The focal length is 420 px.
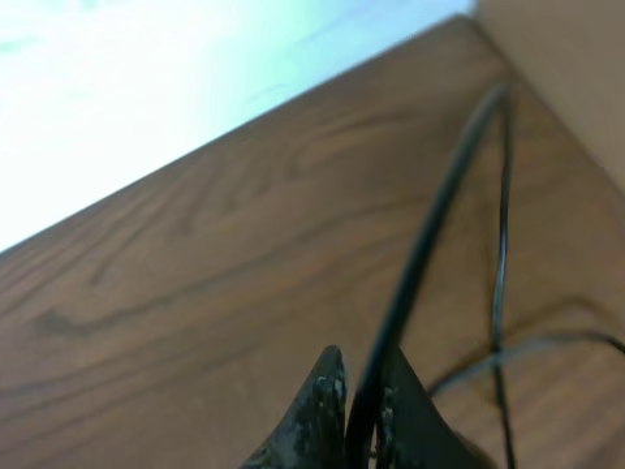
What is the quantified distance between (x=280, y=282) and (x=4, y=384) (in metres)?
0.201

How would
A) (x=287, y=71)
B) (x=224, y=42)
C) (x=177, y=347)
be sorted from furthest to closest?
1. (x=287, y=71)
2. (x=177, y=347)
3. (x=224, y=42)

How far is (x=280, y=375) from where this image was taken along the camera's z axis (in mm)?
270

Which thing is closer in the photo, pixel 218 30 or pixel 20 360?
pixel 218 30

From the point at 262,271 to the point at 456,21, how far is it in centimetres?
25.0

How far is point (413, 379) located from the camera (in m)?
0.074

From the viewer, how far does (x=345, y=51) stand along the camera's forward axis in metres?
0.317

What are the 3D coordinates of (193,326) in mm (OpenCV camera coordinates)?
(-79, 62, 292)

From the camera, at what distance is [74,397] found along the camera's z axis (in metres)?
0.292

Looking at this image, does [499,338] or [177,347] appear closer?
[499,338]

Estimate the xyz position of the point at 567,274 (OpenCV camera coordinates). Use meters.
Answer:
(0.160, 0.025, 0.252)

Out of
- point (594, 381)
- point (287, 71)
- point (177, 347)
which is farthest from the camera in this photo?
point (287, 71)

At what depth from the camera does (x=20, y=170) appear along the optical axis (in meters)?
0.285

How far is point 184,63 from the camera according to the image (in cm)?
26.9

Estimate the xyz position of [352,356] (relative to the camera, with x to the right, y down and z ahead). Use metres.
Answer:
(0.025, 0.076, 0.264)

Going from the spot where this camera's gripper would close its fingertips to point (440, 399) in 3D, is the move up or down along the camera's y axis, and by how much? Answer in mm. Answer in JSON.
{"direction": "down", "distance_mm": 64}

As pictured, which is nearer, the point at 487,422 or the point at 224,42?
the point at 487,422

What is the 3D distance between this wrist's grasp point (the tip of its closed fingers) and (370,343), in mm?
174

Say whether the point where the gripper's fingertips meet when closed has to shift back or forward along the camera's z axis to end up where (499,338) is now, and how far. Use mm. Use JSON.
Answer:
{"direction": "forward", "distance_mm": 154}

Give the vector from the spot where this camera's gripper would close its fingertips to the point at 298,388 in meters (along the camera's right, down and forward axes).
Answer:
(-0.016, 0.062, 0.170)

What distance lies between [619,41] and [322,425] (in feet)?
0.801

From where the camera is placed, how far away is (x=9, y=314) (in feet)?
1.060

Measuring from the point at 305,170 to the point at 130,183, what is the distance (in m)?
0.137

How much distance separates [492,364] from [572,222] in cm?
10.7

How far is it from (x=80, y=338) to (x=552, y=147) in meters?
0.354

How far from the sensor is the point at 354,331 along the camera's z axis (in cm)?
26.8

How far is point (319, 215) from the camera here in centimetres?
29.9
